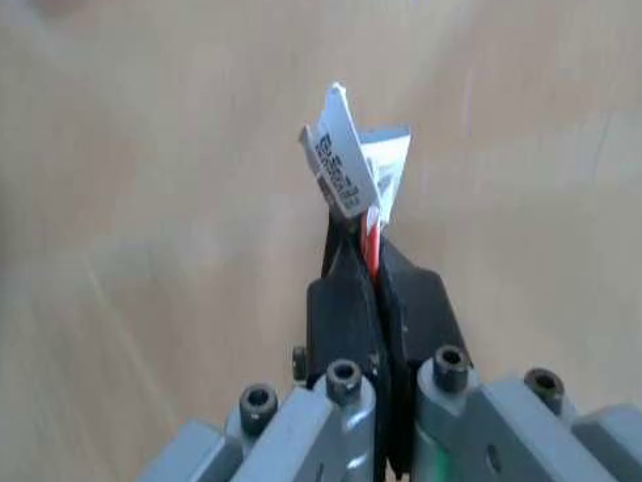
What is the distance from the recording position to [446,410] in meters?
0.087

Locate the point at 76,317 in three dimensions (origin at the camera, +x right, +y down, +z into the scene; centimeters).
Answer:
(-19.2, 4.5, 33.1)

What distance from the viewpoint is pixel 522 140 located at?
24.1cm

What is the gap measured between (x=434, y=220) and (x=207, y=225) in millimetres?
157

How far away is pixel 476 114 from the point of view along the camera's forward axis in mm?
254

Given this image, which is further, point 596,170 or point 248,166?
point 248,166

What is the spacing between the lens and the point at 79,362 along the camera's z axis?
0.320 m

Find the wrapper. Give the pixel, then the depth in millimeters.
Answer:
[351,170], 120 millimeters

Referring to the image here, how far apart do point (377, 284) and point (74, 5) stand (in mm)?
423

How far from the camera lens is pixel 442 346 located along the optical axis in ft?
0.312

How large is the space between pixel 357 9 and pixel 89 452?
302 mm

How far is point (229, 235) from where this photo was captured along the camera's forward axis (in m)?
0.296

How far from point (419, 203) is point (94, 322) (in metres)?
0.250

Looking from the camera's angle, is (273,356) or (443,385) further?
(273,356)

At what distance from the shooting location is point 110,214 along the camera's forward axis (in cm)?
34.0

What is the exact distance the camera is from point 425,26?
10.93 inches

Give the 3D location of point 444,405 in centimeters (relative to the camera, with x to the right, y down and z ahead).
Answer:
(2.6, 2.6, 8.7)

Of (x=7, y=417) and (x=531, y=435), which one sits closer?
(x=531, y=435)
